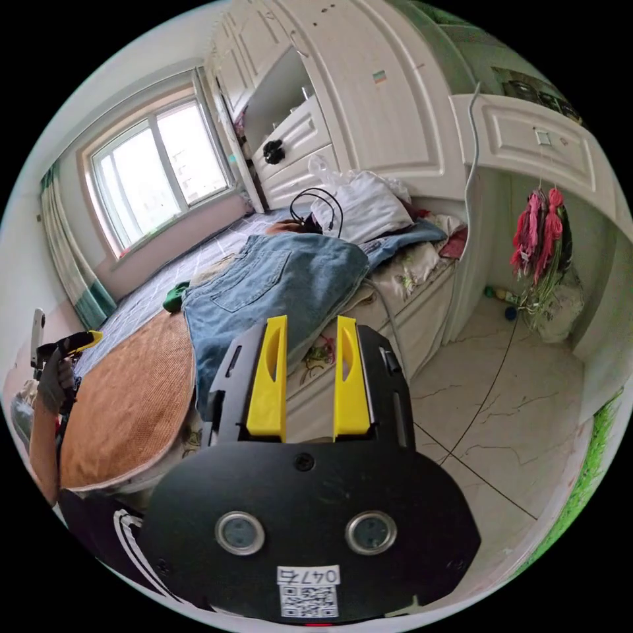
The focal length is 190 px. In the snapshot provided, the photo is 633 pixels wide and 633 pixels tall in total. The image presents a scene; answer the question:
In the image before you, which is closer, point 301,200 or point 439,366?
point 439,366

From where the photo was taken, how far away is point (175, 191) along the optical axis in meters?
1.625

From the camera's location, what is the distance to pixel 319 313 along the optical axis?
307 mm

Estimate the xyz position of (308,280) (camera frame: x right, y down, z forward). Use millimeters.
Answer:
(-18, -73, 315)

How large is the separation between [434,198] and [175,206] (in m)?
2.862

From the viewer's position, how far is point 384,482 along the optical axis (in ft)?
0.131

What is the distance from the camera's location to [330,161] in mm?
703

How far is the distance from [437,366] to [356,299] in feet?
2.368

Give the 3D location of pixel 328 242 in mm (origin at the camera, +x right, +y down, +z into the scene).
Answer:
(17, -160, 352)

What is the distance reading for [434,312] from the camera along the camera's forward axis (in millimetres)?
545

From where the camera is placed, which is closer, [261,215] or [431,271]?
[431,271]

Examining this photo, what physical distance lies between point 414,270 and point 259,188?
70.54 inches

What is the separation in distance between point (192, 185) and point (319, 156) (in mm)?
2312

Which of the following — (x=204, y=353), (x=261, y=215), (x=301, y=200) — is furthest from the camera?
(x=261, y=215)

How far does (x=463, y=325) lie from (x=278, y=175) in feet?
5.405

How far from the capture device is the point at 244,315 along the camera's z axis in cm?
28.2

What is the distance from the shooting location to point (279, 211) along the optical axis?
1.517 meters

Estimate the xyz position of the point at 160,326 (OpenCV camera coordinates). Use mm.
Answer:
(-643, 11, 595)

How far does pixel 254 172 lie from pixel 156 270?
5.283 ft

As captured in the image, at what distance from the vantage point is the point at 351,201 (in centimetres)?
53.9

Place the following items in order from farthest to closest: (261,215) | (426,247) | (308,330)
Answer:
(261,215), (426,247), (308,330)

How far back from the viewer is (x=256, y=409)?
6.5cm

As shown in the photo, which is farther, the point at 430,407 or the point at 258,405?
the point at 430,407
